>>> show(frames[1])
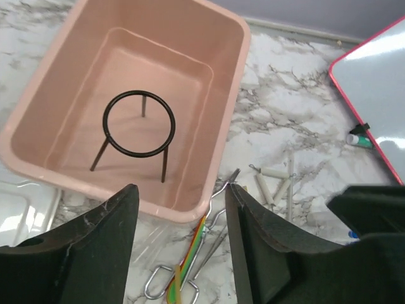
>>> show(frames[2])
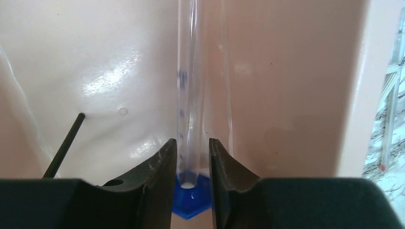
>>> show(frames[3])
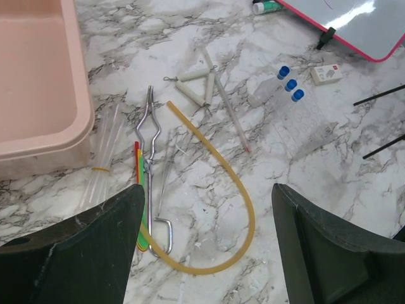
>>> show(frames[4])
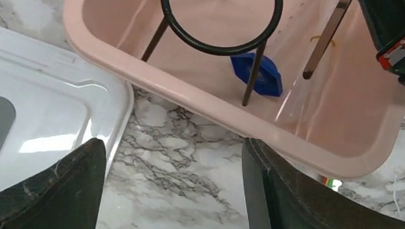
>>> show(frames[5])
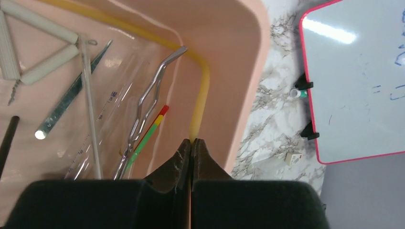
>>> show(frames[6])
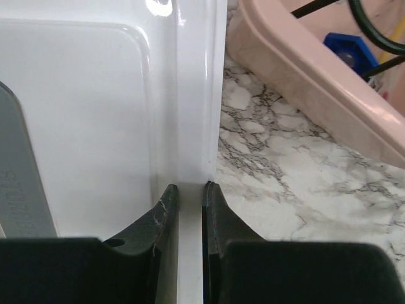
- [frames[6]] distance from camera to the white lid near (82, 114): 5.0 inches
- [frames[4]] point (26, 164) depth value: 12.9 inches
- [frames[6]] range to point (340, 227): 12.0 inches
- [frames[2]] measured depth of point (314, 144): 3.0 inches
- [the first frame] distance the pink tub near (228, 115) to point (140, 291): 10.7 inches
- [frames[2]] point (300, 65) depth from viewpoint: 3.0 inches
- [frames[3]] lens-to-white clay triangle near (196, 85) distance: 17.4 inches
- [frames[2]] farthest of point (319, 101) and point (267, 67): point (267, 67)
